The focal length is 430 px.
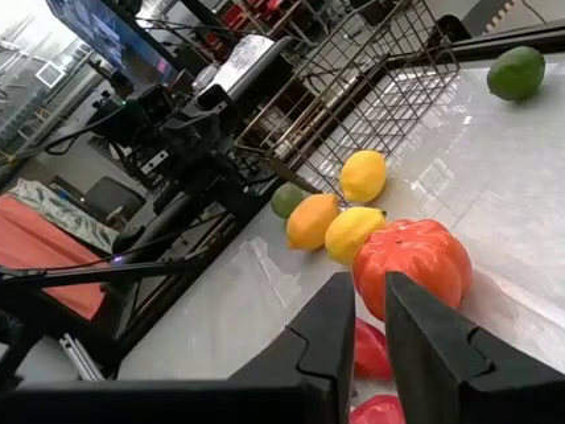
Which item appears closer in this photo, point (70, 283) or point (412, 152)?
point (412, 152)

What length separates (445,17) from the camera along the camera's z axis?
633 mm

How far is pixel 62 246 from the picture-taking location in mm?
4489

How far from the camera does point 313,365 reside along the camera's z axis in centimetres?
6.1

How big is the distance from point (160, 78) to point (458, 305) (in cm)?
101.2

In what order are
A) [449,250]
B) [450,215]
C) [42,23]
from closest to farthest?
1. [449,250]
2. [450,215]
3. [42,23]

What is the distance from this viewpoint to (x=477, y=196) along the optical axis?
1.165 feet

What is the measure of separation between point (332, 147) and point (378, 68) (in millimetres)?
202

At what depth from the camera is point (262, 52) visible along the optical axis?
130.2cm

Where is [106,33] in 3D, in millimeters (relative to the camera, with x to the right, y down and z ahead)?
(-425, -433, 1092)

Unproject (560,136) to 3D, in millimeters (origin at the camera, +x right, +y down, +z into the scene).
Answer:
(224, -61, 323)

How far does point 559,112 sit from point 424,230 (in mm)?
185

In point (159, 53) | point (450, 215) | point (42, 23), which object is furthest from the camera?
point (42, 23)

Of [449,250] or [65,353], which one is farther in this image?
[65,353]

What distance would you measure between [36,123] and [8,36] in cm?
88.9

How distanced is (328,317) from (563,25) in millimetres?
466

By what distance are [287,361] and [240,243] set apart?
0.695m

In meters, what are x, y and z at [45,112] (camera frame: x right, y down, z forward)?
(-2.601, -1.093, 5.018)

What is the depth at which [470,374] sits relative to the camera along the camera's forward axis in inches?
2.22

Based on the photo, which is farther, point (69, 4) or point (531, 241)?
point (69, 4)

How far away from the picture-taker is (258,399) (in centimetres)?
3.5

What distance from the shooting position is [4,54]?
474.9 cm

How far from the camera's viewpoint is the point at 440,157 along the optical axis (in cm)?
44.1
